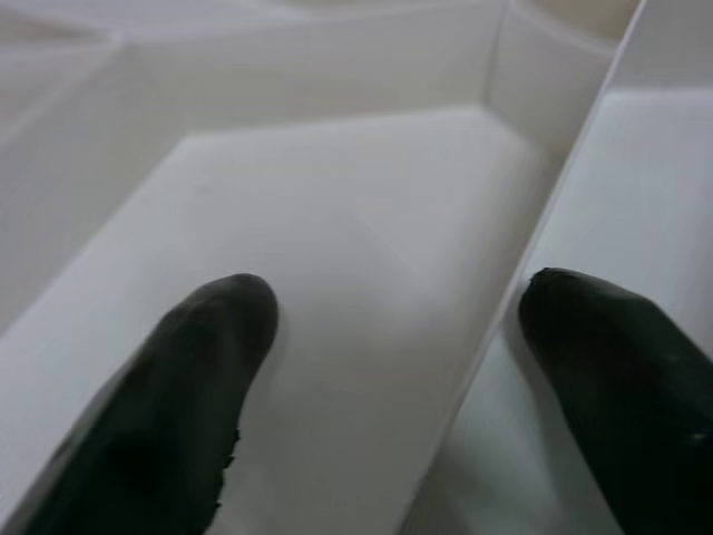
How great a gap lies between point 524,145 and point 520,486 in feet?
0.331

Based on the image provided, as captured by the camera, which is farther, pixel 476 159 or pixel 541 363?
pixel 476 159

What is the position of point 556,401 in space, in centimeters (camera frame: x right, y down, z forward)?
(4.1, 2.8, 9.5)

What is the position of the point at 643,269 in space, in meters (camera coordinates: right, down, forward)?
(0.066, 0.000, 0.104)

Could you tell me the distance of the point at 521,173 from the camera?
134 millimetres

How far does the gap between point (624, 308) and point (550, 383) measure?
2.7 centimetres

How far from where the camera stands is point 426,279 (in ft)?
0.385

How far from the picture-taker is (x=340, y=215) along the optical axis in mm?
138

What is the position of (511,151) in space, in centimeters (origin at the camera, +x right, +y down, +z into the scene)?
(4.7, -3.8, 14.1)

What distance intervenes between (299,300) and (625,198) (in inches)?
3.57

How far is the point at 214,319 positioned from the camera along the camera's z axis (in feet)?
0.249

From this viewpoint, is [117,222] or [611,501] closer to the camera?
[611,501]

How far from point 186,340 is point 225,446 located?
21 mm

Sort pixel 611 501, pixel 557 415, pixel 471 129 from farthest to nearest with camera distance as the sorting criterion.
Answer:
pixel 471 129
pixel 557 415
pixel 611 501

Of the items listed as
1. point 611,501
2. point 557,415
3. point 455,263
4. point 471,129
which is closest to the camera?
point 611,501

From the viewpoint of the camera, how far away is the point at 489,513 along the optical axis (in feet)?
0.266

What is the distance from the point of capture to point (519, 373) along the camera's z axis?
0.330ft

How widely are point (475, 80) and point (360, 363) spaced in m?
0.100

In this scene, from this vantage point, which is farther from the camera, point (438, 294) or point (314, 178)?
point (314, 178)

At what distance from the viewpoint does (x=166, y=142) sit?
16.2 cm

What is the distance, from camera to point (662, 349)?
0.210 ft

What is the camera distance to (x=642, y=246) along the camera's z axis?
109mm

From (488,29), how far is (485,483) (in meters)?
0.120
